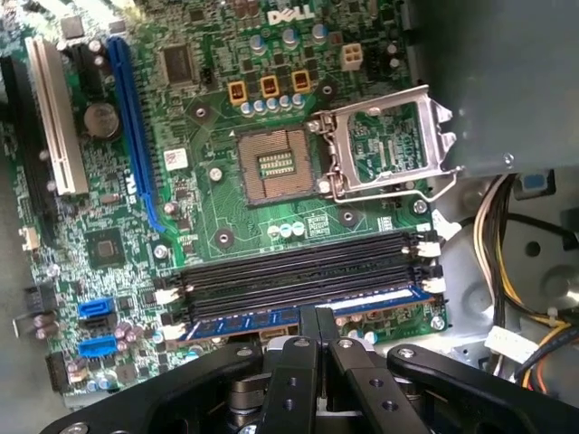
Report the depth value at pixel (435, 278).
~198 millimetres

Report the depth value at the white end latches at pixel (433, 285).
~197 millimetres

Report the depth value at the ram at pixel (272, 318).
~197 millimetres

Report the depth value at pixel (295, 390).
~86 millimetres

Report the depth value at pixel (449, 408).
~95 millimetres

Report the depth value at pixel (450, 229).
~212 millimetres

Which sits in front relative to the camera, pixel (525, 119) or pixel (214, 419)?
Pixel (214, 419)

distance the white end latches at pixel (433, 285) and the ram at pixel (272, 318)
~91 millimetres

